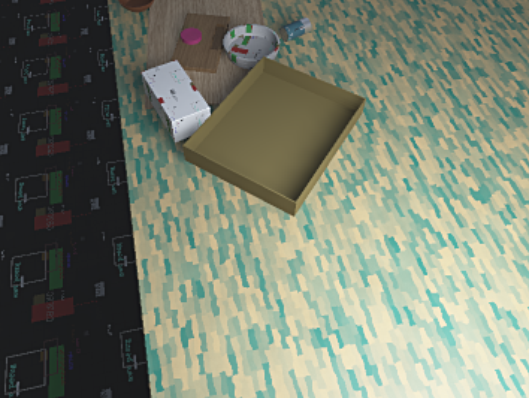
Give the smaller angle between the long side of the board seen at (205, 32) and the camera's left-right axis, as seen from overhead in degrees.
about 83°
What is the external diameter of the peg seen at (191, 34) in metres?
about 0.044 m
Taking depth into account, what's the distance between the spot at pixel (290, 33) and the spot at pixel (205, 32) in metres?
about 0.181 m
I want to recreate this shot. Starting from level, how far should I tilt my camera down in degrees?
about 56°
